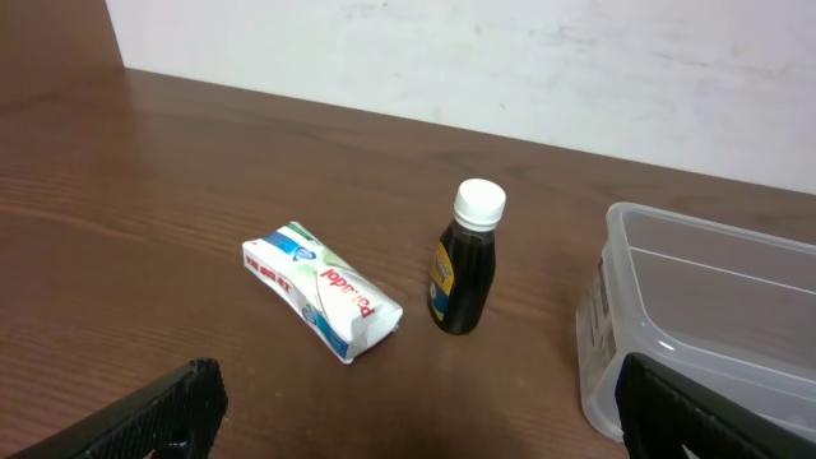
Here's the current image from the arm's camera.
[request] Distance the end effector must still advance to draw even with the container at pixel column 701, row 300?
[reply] about 7.1 inches
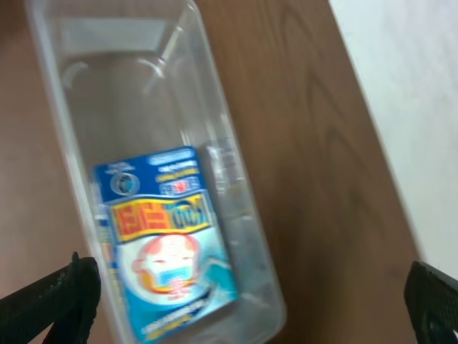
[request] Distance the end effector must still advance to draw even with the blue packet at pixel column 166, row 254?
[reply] about 6.5 inches
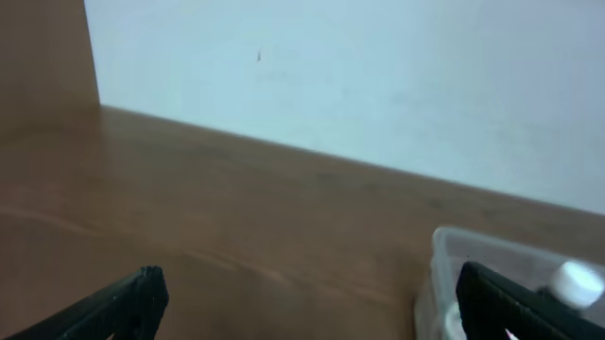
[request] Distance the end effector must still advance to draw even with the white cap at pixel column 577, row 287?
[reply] about 4.1 inches
